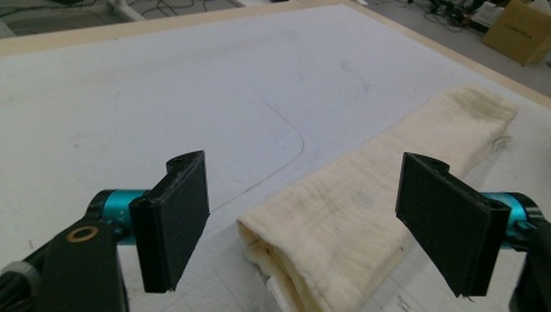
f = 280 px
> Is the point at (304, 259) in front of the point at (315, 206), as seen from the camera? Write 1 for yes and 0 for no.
1
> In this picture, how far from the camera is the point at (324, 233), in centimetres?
16.5 centimetres or so.
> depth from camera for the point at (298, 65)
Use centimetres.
32.4 centimetres.
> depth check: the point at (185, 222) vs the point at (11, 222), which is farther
The point at (11, 222), I'd say.
